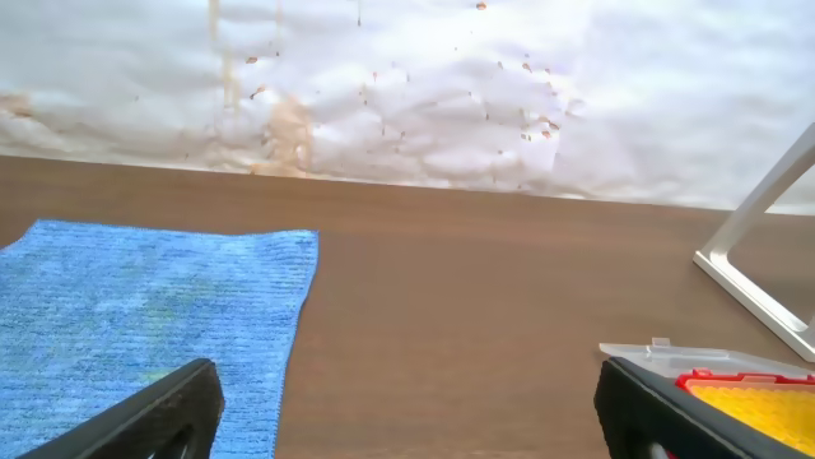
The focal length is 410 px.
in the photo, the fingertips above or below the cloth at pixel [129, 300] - below
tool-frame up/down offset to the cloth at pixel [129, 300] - 5 in down
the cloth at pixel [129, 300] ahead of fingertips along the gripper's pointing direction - 8 in
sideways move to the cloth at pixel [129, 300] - 10 in to the left
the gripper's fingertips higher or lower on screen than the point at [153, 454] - higher
